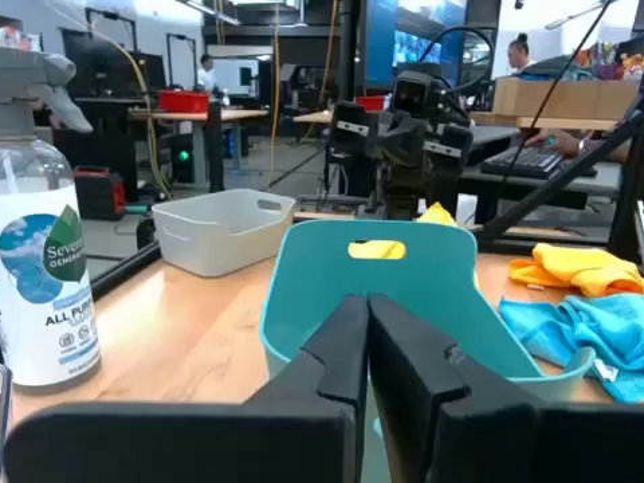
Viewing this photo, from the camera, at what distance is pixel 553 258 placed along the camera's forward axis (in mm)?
602

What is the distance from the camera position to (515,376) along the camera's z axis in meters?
0.311

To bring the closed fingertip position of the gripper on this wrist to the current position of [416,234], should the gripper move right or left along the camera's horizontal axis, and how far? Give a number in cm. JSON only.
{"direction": "right", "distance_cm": 8.9}

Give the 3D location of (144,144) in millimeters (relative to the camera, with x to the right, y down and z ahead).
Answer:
(-2040, -1116, 5006)

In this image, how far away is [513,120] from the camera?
2430mm

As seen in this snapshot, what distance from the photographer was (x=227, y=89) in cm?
548.9

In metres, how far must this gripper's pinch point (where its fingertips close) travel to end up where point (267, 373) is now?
0.326

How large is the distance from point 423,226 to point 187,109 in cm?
493.2

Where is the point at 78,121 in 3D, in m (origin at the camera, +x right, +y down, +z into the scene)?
(-0.183, -0.090, 0.328)

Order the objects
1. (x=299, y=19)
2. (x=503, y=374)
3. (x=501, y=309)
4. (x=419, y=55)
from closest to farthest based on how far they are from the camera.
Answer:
(x=503, y=374) → (x=501, y=309) → (x=419, y=55) → (x=299, y=19)

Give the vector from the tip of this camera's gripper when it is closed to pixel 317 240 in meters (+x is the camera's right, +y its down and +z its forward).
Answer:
(-0.016, -0.021, 0.348)

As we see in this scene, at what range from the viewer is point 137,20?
5.076 m

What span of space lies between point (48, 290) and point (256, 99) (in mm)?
5504

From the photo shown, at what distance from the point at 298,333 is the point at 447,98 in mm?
375

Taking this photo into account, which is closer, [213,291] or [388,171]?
[213,291]

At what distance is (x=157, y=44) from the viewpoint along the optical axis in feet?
17.327

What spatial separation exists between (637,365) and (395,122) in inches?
14.82

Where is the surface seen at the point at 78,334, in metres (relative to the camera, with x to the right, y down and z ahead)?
(-0.209, 0.080, 0.371)

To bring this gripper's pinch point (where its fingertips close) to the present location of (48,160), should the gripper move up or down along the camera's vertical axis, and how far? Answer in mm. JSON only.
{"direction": "up", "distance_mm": 83}

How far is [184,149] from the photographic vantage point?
5.313m

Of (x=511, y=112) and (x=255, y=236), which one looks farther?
(x=511, y=112)

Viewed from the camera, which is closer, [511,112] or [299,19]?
[511,112]

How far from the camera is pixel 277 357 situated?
22.1 centimetres

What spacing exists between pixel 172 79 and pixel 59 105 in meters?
5.570

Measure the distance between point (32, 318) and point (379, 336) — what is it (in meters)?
0.356

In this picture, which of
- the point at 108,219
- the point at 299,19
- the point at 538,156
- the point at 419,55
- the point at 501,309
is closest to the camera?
the point at 501,309

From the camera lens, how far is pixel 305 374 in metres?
0.066
